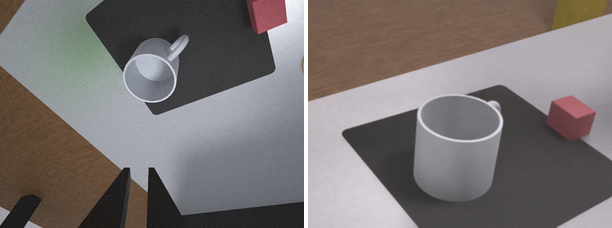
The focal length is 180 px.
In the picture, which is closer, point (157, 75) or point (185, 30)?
point (185, 30)

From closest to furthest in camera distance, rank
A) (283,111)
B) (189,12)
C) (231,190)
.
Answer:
(189,12)
(283,111)
(231,190)

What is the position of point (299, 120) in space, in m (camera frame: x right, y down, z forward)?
(0.305, 0.013, 0.375)

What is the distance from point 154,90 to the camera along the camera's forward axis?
1.112ft

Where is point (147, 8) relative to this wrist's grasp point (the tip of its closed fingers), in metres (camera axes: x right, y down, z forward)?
(0.000, -0.210, 0.169)

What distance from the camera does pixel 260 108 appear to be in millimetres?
372

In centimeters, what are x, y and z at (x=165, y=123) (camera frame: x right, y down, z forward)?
(3.2, 2.3, 44.3)

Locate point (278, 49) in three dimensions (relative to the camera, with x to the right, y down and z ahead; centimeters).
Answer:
(20.8, -10.5, 29.9)

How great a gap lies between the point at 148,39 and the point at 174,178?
1.434ft

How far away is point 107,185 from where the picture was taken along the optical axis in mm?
2215

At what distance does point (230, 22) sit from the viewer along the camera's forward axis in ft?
0.937

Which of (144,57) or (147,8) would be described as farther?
(144,57)

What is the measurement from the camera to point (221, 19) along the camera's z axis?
285mm

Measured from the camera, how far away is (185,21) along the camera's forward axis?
0.296 m

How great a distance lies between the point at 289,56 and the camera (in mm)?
302

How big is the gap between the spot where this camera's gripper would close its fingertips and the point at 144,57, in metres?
0.262

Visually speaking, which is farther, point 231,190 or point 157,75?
point 231,190

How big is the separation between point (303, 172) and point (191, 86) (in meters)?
0.387

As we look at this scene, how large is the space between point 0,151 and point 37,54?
238.7cm

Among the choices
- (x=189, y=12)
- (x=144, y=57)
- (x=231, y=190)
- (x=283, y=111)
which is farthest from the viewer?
(x=231, y=190)

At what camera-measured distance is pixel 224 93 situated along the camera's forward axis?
0.366m

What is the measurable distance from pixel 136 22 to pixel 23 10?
0.690 feet

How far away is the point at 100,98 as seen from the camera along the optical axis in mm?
429

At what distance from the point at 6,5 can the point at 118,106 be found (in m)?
1.153

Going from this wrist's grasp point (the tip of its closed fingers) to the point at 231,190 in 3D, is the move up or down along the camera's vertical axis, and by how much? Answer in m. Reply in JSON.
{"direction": "down", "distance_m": 0.200}

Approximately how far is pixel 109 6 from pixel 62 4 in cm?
8.4
